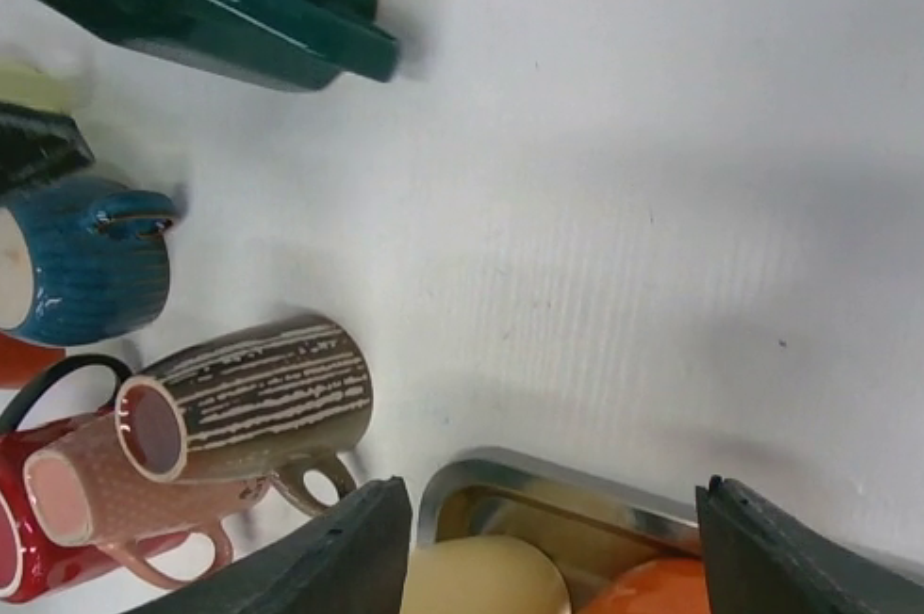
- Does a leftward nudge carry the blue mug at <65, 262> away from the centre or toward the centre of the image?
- away from the centre
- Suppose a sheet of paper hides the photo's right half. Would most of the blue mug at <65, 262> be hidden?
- no
